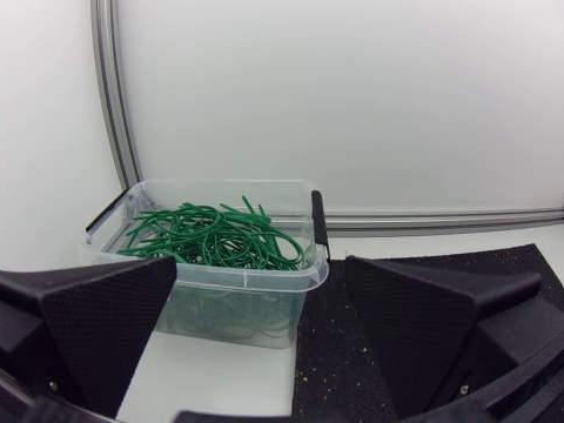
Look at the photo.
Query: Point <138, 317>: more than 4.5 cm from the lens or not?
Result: yes
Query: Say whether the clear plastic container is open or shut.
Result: The container is open at the top.
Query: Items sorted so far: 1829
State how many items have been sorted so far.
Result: So far, 1829 items have been sorted.
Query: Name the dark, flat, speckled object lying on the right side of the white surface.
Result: It is a black mat.
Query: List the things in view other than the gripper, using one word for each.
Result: container, cables, mat, wall, frame
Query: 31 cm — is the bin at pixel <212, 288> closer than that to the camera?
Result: yes
